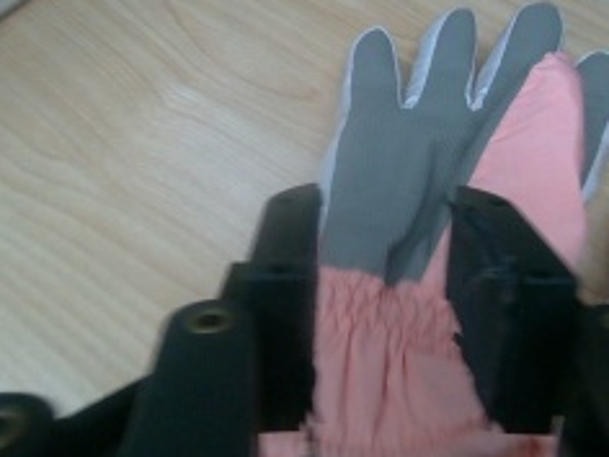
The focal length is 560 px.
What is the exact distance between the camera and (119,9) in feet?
0.92

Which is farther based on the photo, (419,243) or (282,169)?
(282,169)

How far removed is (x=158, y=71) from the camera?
0.26 meters

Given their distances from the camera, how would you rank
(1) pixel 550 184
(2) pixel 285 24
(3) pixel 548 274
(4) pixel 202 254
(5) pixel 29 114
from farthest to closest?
(2) pixel 285 24 > (5) pixel 29 114 > (4) pixel 202 254 > (1) pixel 550 184 > (3) pixel 548 274

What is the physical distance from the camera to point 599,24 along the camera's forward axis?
0.27m

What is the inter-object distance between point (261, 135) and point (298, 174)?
0.084 ft

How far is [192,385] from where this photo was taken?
0.203 feet

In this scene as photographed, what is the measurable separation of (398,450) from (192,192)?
0.14 meters

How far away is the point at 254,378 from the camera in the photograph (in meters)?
0.06

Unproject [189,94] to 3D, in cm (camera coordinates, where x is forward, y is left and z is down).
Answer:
(25.7, 5.2, -6.2)

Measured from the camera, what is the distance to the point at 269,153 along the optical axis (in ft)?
0.79

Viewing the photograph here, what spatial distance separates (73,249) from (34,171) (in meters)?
0.04

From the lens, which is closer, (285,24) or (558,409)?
(558,409)

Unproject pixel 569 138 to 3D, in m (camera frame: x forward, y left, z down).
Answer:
(0.178, -0.087, -0.030)

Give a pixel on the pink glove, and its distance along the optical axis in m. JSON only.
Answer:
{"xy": [530, 156], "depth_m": 0.181}

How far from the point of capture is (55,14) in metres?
0.28

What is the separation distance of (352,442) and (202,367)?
8.4 centimetres

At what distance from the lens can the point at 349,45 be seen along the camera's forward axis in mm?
269
